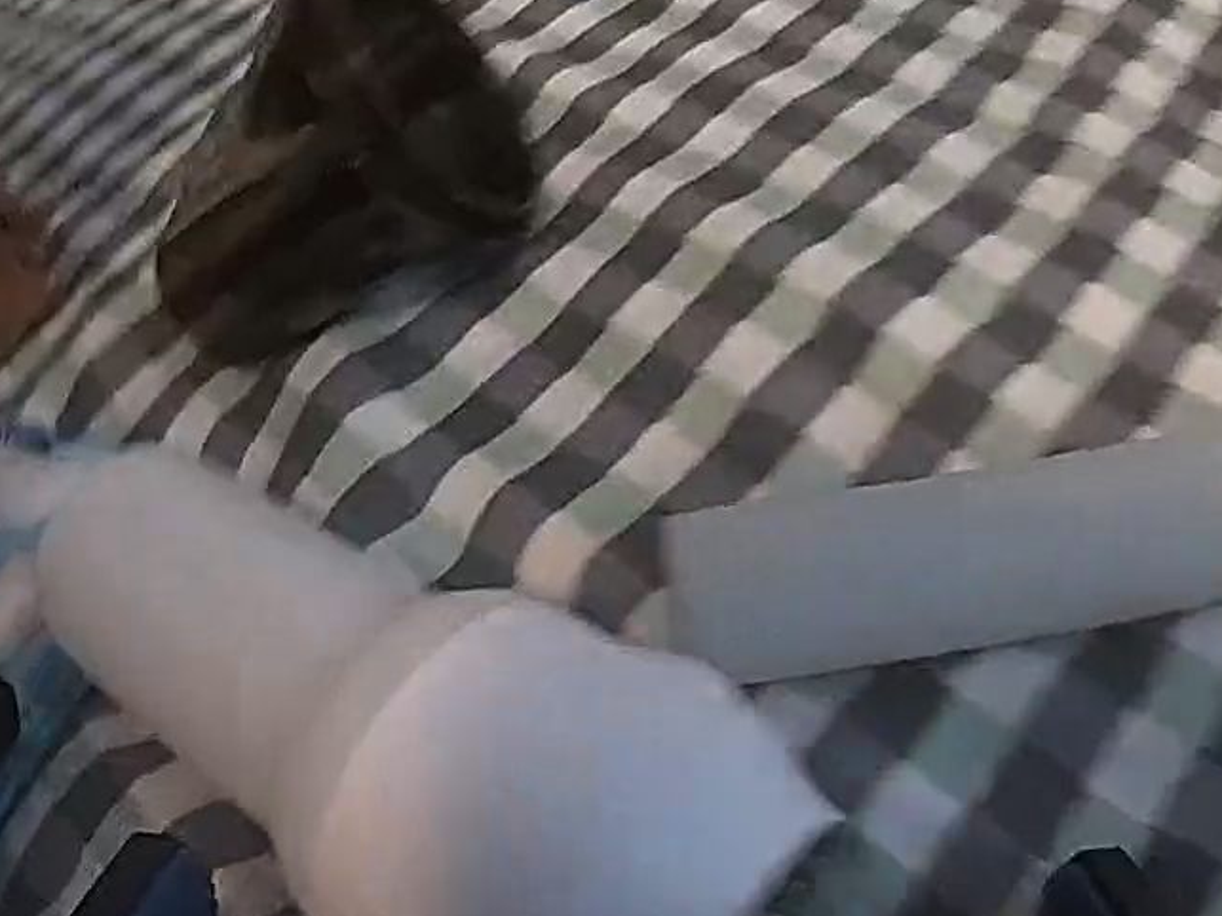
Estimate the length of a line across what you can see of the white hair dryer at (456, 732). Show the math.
Real size: about 3.6 cm
Opposite edges: (287, 875), (583, 625)
Apparent size = sqrt((583 - 287)^2 + (875 - 625)^2) = 387 px
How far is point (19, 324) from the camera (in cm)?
20.6
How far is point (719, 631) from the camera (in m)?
0.133
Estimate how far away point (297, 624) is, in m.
0.116
